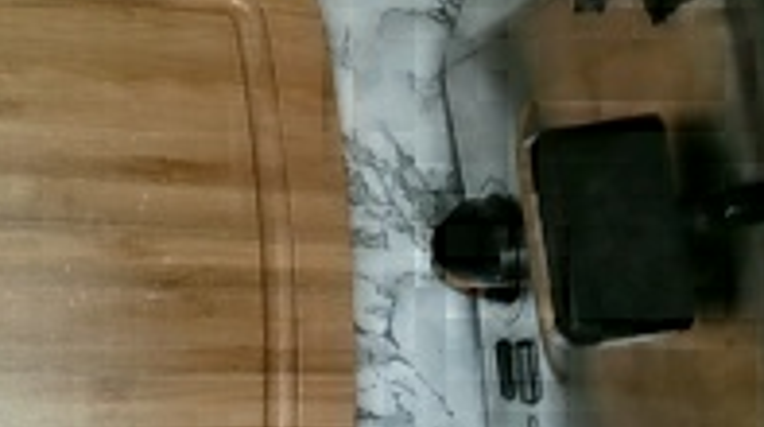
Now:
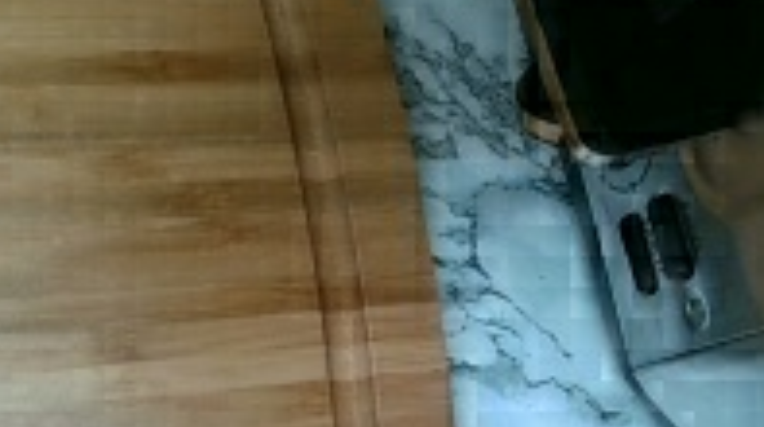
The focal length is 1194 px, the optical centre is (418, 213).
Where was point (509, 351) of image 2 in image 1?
[406, 406]
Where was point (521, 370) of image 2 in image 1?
[413, 422]
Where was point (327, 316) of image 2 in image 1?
[269, 377]
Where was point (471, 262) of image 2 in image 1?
[386, 334]
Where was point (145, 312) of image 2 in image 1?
[131, 364]
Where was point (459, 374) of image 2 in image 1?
[364, 423]
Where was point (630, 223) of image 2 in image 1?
[502, 346]
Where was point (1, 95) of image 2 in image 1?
[41, 183]
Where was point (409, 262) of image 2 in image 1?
[336, 341]
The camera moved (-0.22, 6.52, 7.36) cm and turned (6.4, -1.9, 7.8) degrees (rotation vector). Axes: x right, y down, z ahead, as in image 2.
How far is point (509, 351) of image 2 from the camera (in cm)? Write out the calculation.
In image 1: (406, 406)
Lens distortion: small
Corrected for the turn = (406, 406) rotated by (-6.4, 1.9, -7.8) degrees = (482, 543)
Parallax in y = 543 - 351 = 192 px
Pixels from centre = 543 - 213 = 330 px
Depth = (focal length × move down - pixels from centre × move ahead) / parallax = (1194 × 6.52 - 330 × 7.36) / 192 = (7784.88 - 2428.8) / 192 = 5356.08 / 192 = 27.9 cm
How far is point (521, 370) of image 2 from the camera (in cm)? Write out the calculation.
In image 1: (413, 422)
Lens distortion: small
Corrected for the turn = (413, 422) rotated by (-6.4, 1.9, -7.8) degrees = (491, 559)
Parallax in y = 559 - 370 = 189 px
Pixels from centre = 559 - 213 = 346 px
Depth = (focal length × move down - pixels from centre × move ahead) / parallax = (1194 × 6.52 - 346 × 7.36) / 189 = (7784.88 - 2546.56) / 189 = 5238.32 / 189 = 27.7 cm
